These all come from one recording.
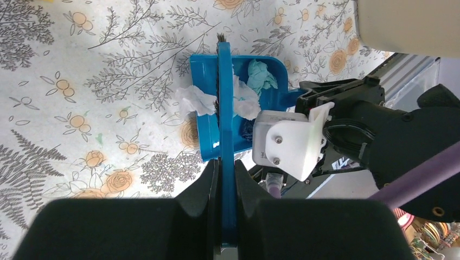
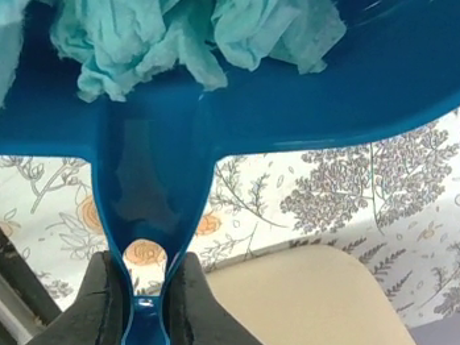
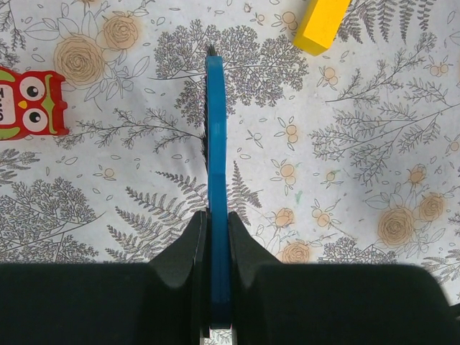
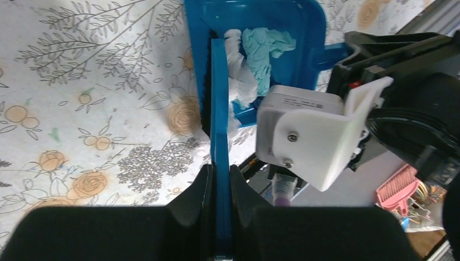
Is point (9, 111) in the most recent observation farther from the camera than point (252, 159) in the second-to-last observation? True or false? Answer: False
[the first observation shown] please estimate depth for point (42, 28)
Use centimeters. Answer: 19.4 cm
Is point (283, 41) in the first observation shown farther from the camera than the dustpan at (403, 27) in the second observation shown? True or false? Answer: True
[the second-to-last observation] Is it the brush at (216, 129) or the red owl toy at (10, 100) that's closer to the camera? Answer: The brush
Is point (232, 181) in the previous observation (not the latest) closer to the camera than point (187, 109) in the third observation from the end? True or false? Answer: False
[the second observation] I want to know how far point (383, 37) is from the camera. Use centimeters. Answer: 10.4 cm
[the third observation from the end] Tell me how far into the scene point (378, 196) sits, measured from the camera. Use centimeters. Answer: 36.9 cm
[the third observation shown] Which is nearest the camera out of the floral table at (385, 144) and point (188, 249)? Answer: Point (188, 249)
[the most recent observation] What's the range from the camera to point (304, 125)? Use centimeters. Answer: 12.1 cm
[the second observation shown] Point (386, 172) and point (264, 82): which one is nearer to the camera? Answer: Point (264, 82)
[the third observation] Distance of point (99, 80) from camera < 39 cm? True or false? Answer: True
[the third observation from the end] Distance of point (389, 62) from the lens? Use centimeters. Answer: 10.1 cm
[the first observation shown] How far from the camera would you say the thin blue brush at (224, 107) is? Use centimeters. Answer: 14.5 cm
